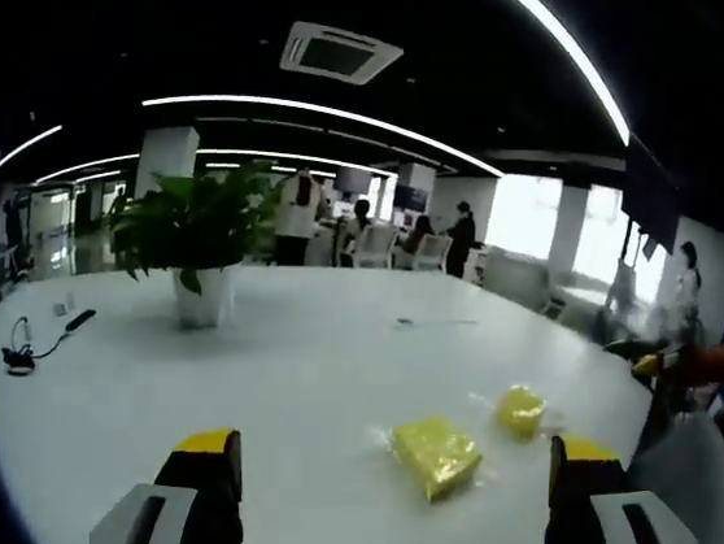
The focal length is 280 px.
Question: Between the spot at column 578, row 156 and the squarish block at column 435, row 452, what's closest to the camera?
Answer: The squarish block at column 435, row 452.

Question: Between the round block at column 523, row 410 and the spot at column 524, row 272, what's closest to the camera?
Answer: The round block at column 523, row 410.

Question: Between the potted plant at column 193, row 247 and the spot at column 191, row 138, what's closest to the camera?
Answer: The potted plant at column 193, row 247.

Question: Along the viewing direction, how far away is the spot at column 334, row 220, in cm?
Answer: 359.2 cm.

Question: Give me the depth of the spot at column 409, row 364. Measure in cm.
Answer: 48.3 cm.

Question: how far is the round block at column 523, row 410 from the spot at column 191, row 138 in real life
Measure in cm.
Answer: 582.3 cm.

